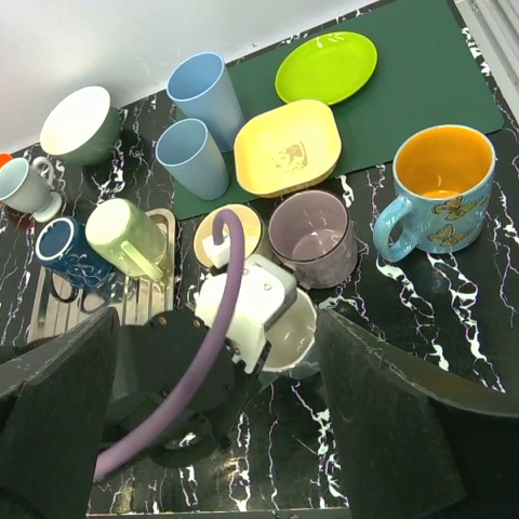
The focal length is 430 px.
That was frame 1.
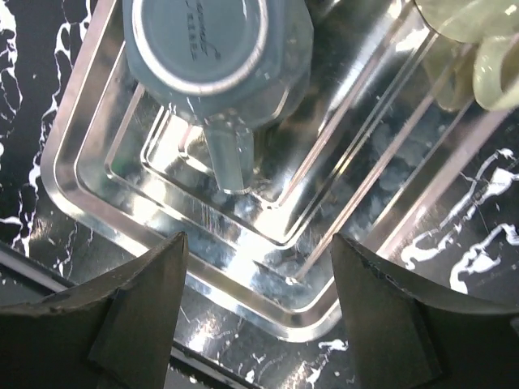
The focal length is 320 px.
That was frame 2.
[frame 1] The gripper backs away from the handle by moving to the right.
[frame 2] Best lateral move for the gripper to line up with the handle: right.
